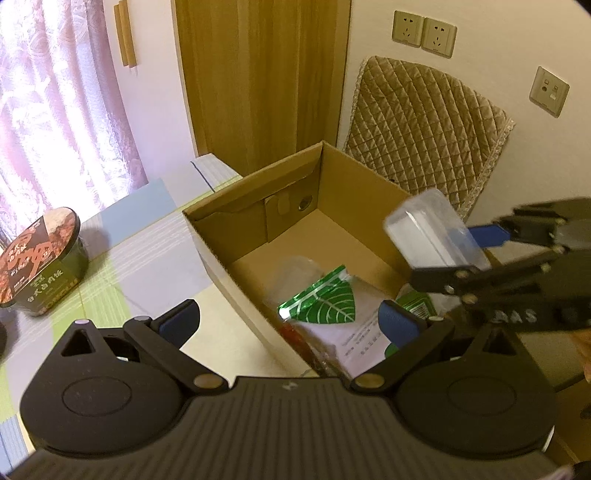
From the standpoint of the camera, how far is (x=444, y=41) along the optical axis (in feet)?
1.486

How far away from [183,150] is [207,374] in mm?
654

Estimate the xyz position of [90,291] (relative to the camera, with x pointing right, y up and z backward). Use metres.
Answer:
(-0.311, -0.087, -0.340)

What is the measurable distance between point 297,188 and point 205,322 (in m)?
0.218

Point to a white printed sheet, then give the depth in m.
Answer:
(355, 343), 0.199 m

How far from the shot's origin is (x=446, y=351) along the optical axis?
0.079 m

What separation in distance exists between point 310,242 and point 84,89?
118.8 cm

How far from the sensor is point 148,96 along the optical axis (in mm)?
634

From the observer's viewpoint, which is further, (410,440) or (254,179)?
(254,179)

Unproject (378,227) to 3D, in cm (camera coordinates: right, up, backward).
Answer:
(12.0, 1.1, -36.4)

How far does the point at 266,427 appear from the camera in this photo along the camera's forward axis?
4.5 centimetres

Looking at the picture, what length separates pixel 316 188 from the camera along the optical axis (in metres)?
0.416

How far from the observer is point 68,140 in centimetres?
89.8

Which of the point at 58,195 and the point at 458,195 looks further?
the point at 58,195

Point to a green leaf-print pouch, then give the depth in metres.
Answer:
[325,303], 0.247 metres

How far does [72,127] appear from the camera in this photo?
34.62 inches

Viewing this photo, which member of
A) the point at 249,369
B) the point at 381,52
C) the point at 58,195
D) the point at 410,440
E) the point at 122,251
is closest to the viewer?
the point at 410,440

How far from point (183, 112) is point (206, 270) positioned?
0.351m

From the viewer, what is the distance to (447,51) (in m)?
0.464

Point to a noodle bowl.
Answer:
(41,259)
